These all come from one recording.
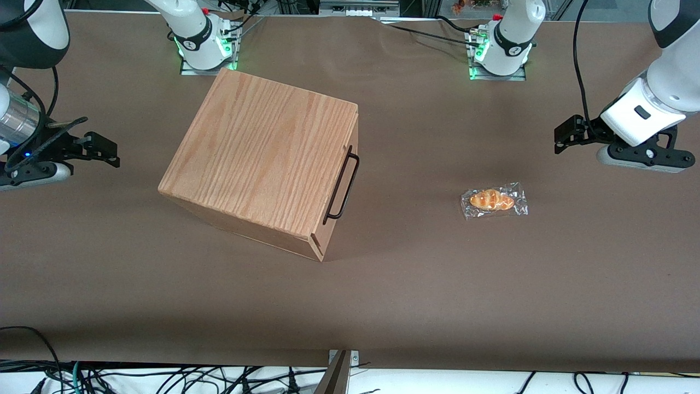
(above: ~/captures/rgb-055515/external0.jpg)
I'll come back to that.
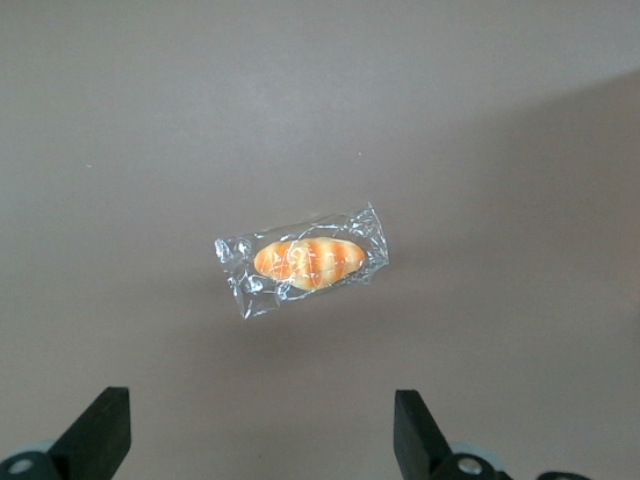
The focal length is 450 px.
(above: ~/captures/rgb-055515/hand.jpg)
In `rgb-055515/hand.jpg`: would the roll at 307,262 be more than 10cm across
no

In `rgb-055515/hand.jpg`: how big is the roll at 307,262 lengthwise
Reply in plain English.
It measures roughly 13.6cm.

